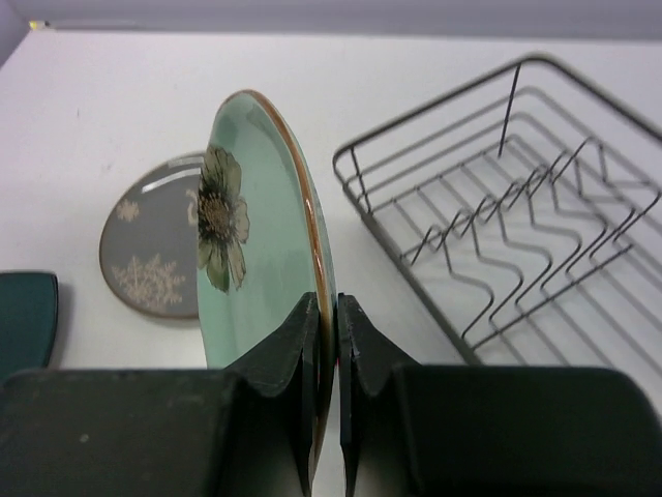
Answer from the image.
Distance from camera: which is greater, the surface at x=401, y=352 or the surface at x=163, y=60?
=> The surface at x=163, y=60.
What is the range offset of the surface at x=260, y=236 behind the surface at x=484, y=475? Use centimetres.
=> 18.5 centimeters.
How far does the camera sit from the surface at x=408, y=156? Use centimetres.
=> 49.3 centimeters.
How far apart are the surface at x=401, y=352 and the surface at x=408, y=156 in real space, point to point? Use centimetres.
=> 43.0 centimeters.
